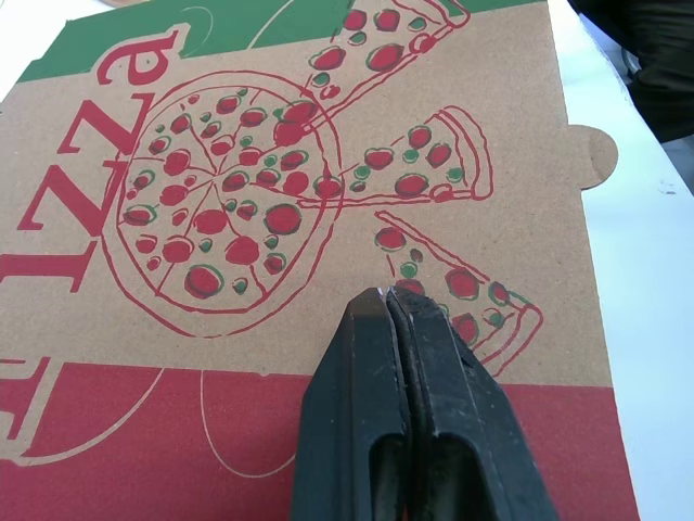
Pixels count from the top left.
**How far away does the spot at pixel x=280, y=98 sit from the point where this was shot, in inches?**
about 5.7 inches

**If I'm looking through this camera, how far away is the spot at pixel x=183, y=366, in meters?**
about 0.106 meters

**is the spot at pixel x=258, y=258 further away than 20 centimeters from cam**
no

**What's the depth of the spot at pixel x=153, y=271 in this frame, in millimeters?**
about 121 millimeters

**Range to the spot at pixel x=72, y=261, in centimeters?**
about 12.9 centimeters

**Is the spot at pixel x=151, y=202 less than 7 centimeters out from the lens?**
no

